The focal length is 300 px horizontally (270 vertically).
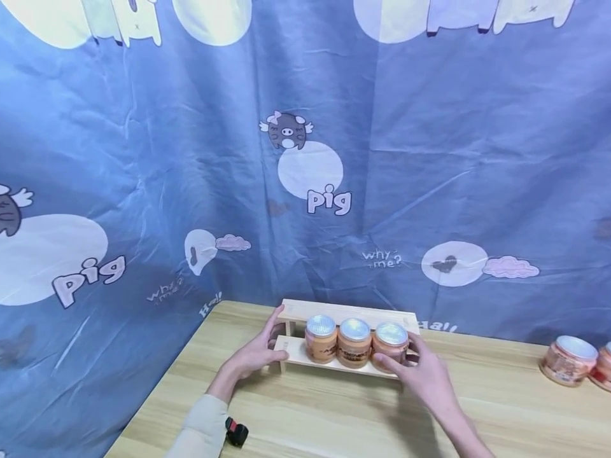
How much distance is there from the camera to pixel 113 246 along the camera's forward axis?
39.2 centimetres

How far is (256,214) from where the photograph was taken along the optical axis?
678 mm

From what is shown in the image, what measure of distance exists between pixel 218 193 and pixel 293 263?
270 mm

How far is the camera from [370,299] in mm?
763

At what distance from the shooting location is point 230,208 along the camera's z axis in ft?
2.214

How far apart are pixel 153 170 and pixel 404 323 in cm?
58.9

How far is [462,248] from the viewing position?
0.651 meters

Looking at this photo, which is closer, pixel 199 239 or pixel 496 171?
pixel 496 171

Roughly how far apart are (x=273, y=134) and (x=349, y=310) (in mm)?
461

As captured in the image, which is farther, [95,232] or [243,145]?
[243,145]

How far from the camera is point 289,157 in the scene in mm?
606

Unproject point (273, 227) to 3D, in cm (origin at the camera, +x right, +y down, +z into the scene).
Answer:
(-7.6, -0.4, 69.7)

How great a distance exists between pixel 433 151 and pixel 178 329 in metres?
0.694

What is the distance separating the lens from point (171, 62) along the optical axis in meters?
0.497

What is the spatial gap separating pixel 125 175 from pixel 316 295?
569 mm

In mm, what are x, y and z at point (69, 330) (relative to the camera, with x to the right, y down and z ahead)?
(-334, 160, 389)

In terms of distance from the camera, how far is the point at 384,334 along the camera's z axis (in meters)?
0.575

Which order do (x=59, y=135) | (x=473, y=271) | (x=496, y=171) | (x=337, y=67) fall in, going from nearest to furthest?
(x=59, y=135)
(x=337, y=67)
(x=496, y=171)
(x=473, y=271)

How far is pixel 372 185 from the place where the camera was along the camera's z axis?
0.610 metres

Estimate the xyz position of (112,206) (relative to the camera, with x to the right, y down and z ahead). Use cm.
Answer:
(-25.3, -3.3, 36.7)

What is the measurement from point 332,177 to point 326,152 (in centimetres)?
5.9

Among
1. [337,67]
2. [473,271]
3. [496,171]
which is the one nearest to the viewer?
[337,67]
